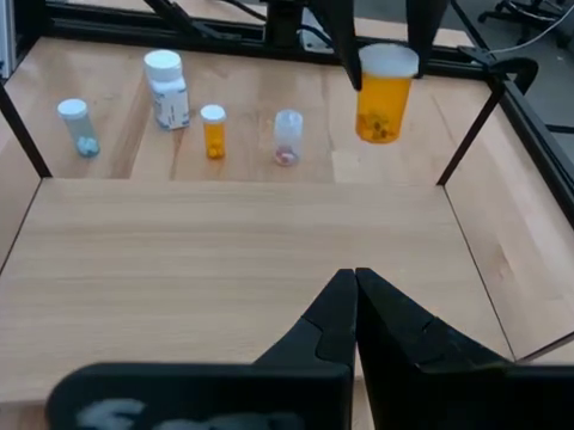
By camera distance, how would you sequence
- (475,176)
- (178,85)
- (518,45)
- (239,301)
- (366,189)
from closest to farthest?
(239,301), (366,189), (178,85), (475,176), (518,45)

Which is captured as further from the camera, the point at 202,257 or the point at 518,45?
the point at 518,45

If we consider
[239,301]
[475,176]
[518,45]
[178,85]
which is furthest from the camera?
[518,45]

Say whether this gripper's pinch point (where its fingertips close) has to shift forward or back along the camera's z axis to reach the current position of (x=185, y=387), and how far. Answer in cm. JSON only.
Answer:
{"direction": "back", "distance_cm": 7.2}

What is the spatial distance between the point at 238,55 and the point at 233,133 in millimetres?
189

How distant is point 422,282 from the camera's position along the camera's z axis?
33.9 centimetres

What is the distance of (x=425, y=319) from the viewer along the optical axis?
71 millimetres

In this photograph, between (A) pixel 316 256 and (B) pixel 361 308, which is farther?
(A) pixel 316 256

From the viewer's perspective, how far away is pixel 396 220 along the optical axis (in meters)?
0.382

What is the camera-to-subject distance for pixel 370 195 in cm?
40.0

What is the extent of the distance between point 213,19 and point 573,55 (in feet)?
10.771

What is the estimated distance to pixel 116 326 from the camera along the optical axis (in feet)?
0.960

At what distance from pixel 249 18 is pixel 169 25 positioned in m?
0.150

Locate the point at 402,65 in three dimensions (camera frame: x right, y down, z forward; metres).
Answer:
(0.085, -0.110, 0.278)

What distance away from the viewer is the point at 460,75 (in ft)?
2.155

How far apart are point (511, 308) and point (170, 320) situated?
33.0 centimetres

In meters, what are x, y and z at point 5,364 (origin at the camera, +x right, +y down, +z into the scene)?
(-0.188, 0.100, 0.270)

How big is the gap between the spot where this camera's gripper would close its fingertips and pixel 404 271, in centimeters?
25.5

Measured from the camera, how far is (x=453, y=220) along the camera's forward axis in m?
0.389

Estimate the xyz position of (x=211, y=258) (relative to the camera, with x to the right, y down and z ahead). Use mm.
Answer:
(-64, 37, 335)

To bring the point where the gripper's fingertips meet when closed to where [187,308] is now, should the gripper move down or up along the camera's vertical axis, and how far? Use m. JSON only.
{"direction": "down", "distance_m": 0.054}

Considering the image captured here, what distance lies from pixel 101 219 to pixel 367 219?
244mm

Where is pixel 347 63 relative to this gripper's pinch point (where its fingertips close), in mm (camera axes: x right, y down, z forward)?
(25, -129, 170)

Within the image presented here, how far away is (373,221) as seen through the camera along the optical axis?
379 millimetres

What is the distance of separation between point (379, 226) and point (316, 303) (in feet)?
1.003

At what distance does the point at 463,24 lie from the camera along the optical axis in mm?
2939

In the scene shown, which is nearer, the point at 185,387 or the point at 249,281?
the point at 185,387
